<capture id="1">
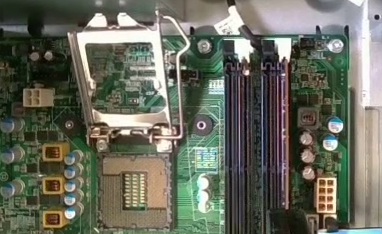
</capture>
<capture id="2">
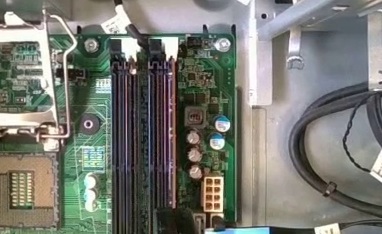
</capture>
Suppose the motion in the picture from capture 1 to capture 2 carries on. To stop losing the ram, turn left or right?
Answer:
Left.
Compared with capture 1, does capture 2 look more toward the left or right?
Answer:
Right.
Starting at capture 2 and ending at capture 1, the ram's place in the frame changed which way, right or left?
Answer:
Right.
